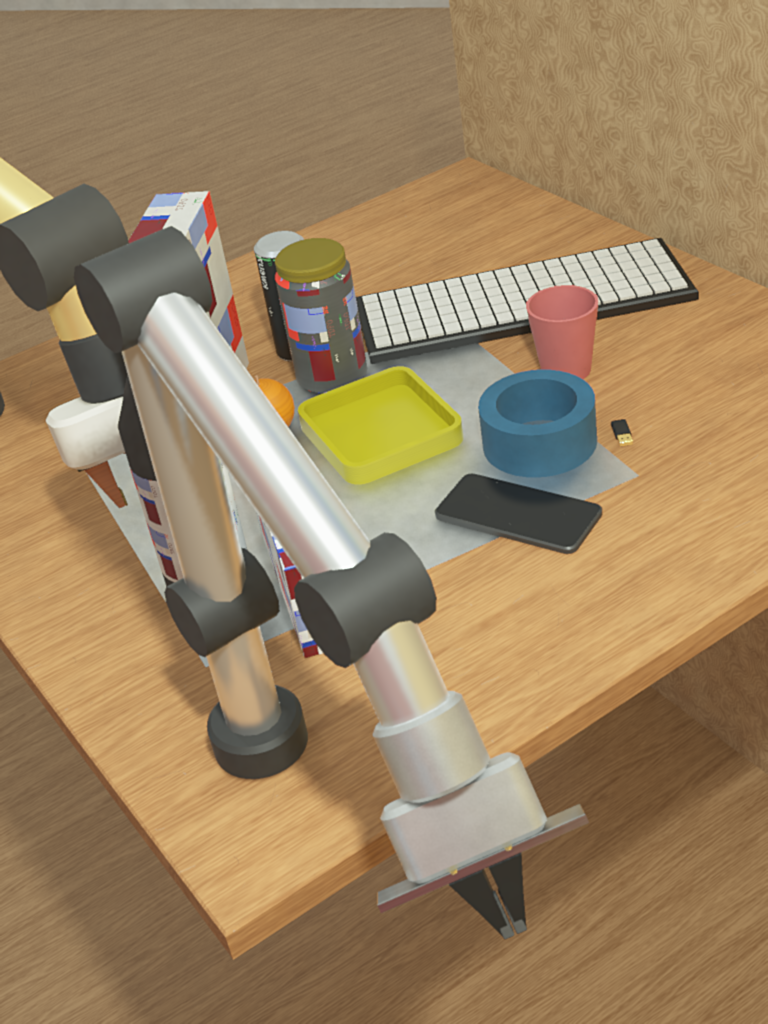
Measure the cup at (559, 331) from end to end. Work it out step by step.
True size ≈ 8.8 cm
Opposite edges: (555, 369), (564, 285)
Size in the image = sqrt((564 - 555)^2 + (369 - 285)^2) = 84 px
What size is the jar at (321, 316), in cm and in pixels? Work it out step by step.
True size ≈ 15.3 cm
Opposite edges: (305, 239), (336, 388)
Size in the image = sqrt((336 - 305)^2 + (388 - 239)^2) = 152 px
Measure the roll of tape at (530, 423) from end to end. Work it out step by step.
True size ≈ 10.7 cm
Opposite edges: (480, 428), (595, 418)
Size in the image = sqrt((595 - 480)^2 + (428 - 418)^2) = 115 px
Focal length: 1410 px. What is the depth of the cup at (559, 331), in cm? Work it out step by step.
Depth = focal length * true size / size in the image = 1410 * 8.8 / 84 = 147.7 cm
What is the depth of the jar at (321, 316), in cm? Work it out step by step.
Depth = focal length * true size / size in the image = 1410 * 15.3 / 152 = 141.9 cm
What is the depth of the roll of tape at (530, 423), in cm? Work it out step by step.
Depth = focal length * true size / size in the image = 1410 * 10.7 / 115 = 131.2 cm
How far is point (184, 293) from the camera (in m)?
0.819
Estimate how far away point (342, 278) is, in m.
1.398
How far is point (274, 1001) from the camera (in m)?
1.785
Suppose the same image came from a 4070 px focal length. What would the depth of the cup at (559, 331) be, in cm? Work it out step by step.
Depth = focal length * true size / size in the image = 4070 * 8.8 / 84 = 426.4 cm
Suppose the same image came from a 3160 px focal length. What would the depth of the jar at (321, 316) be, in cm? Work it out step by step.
Depth = focal length * true size / size in the image = 3160 * 15.3 / 152 = 318.1 cm
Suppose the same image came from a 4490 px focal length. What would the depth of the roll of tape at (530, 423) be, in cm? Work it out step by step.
Depth = focal length * true size / size in the image = 4490 * 10.7 / 115 = 417.8 cm
